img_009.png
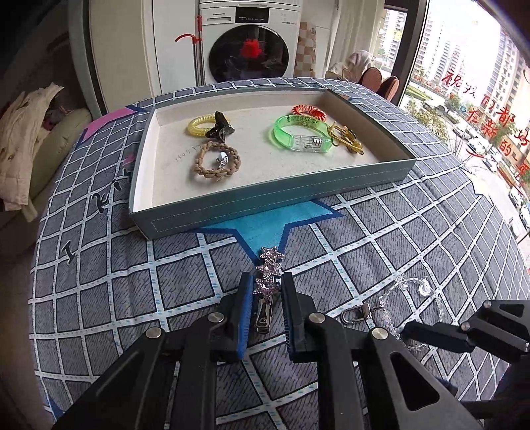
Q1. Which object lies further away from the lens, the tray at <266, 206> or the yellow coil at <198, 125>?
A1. yellow coil

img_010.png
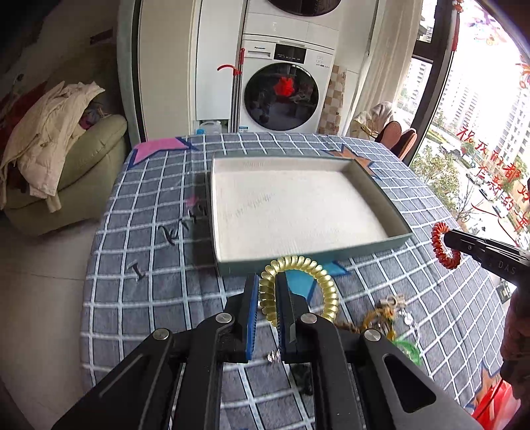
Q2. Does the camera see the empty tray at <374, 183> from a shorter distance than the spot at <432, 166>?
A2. yes

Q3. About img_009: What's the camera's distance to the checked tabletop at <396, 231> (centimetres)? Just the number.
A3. 16.6

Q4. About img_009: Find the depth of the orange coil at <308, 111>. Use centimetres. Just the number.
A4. 28.0

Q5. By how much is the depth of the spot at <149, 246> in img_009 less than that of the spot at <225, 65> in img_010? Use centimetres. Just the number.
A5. 63.8

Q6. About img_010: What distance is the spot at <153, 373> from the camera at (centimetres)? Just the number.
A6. 4.2

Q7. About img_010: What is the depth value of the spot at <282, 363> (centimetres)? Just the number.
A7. 16.8

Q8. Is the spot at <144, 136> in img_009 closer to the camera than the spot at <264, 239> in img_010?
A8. yes

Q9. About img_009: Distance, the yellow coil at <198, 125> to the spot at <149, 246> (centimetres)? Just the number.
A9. 18.5

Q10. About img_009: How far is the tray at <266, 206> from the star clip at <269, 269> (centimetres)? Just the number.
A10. 5.2

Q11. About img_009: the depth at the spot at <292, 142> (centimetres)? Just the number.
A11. 20.9

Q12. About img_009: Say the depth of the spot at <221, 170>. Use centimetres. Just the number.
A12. 17.2

